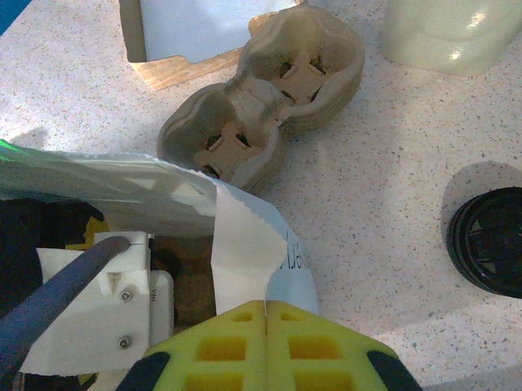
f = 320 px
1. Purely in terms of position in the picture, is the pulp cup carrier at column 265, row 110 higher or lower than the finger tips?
Higher.
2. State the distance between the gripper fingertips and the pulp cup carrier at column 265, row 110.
About 22.5 cm.
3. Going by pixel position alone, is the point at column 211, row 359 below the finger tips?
Yes.
